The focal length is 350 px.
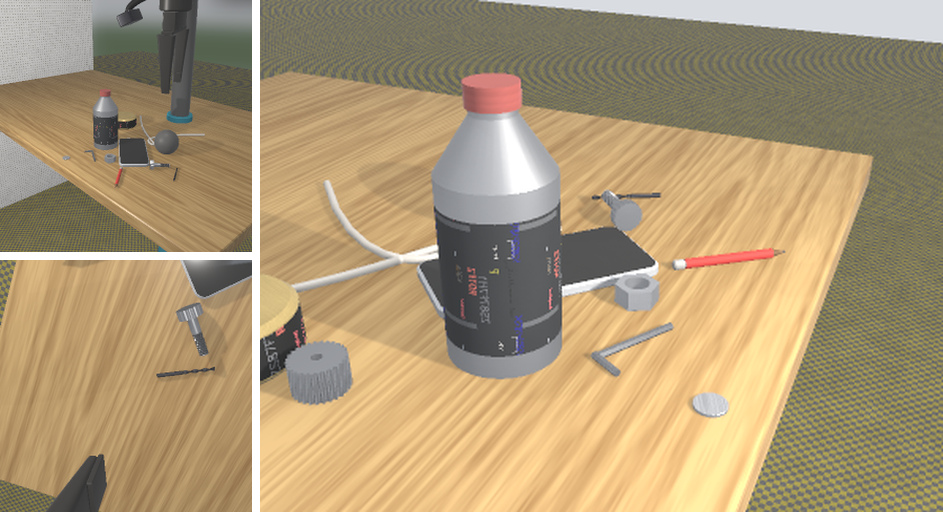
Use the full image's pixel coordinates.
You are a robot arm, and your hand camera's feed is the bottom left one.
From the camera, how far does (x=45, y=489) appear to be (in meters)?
0.424

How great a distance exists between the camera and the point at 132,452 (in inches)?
15.48

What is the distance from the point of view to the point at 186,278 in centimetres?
32.1

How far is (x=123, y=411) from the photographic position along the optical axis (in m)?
0.376

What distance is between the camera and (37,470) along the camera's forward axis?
41.6 cm

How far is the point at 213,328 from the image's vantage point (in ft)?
1.092

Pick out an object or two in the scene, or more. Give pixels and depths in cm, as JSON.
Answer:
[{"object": "bolt", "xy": [193, 324], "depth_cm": 31.8}]

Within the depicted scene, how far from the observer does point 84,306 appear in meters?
0.342

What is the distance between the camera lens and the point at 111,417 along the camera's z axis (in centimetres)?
38.1

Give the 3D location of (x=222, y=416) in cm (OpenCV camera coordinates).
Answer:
(10.5, 3.4, 36.4)
